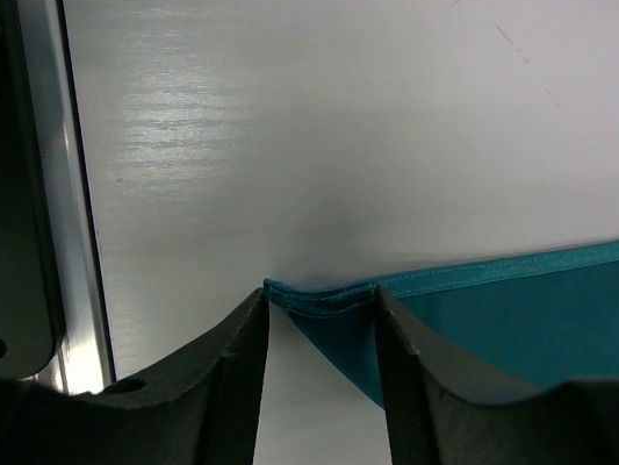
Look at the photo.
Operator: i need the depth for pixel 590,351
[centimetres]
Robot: 19.6 cm
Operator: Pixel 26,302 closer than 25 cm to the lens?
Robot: Yes
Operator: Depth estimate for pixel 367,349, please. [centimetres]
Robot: 16.3 cm
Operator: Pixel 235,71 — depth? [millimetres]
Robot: 149 mm
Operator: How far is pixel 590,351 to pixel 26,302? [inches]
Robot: 8.6 in
